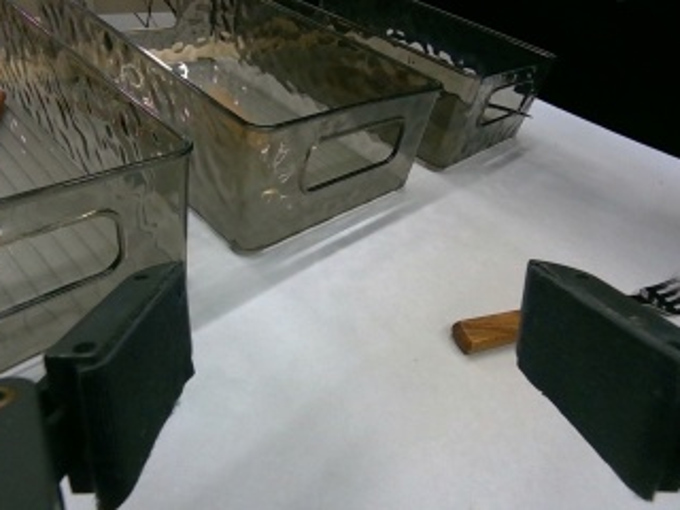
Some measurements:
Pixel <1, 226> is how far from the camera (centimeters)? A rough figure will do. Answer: 13 centimeters
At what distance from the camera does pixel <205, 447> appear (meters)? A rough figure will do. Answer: 0.17 meters
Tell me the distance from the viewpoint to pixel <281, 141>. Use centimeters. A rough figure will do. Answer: 21 centimeters
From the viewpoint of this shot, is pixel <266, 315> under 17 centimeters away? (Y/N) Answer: N
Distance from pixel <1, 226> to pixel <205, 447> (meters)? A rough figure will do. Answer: 0.10 meters
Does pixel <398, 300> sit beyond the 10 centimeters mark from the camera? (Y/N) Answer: Y
